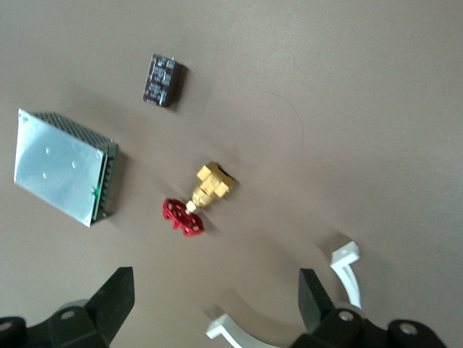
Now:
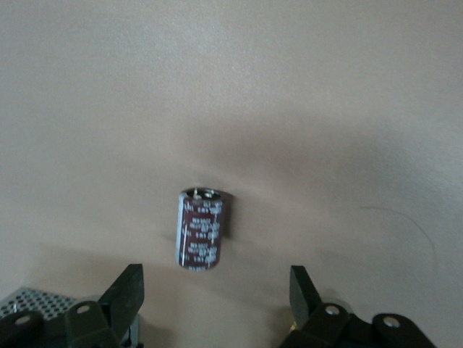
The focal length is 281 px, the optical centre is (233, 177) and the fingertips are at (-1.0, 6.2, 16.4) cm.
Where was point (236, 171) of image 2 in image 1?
[193, 50]
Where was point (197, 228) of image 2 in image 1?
[155, 73]
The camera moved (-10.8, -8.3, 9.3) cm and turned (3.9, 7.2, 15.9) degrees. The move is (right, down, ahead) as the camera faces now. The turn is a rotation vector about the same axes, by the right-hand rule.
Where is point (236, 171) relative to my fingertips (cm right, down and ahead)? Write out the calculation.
Same point in image 1: (193, 50)
Lens distortion: small
Without the rotation = (193, 50) rotated by (-3.9, -7.2, -15.9) degrees = (127, 89)
Parallax in x = 127 - 236 = -109 px
Pixels from centre = 127 - 233 = -106 px
Depth = (focal length * move right - pixels from centre * move ahead) / parallax = (281 * (-10.8) - (-106) * 9.3) / (-109) = (-3034.8 - (-985.8)) / (-109) = -2049 / (-109) = 18.8 cm
Right of the camera = (x - centre x) * depth / focal length = (236 - 233) * 18.8 / 281 = 0.2 cm
Down from the camera = (y - centre y) * depth / focal length = (171 - 177) * 18.8 / 281 = -0.4 cm
Offset = (right, down, depth) - fingertips = (0.2, -0.4, 18.8) - (-1.0, 6.2, 16.4) = (1.2, -6.6, 2.4) cm
Is that point where the fingertips would close? no
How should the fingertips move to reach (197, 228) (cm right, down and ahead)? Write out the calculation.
Same point in image 1: (155, 73)
Lens distortion: small
Without the rotation = (155, 73) rotated by (-3.9, -7.2, -15.9) degrees = (94, 120)
Parallax in y = 120 - 228 = -108 px
Pixels from centre = 120 - 177 = -57 px
Depth = (focal length * move down - pixels from centre * move ahead) / parallax = (281 * (-8.3) - (-57) * 9.3) / (-108) = (-2332.3 - (-530.1)) / (-108) = -1802.2 / (-108) = 16.7 cm
Right of the camera = (x - centre x) * depth / focal length = (197 - 233) * 16.7 / 281 = -2.1 cm
Down from the camera = (y - centre y) * depth / focal length = (228 - 177) * 16.7 / 281 = 3.0 cm
Offset = (right, down, depth) - fingertips = (-2.1, 3.0, 16.7) - (-1.0, 6.2, 16.4) = (-1.1, -3.2, 0.3) cm
Is that point where the fingertips would close? no
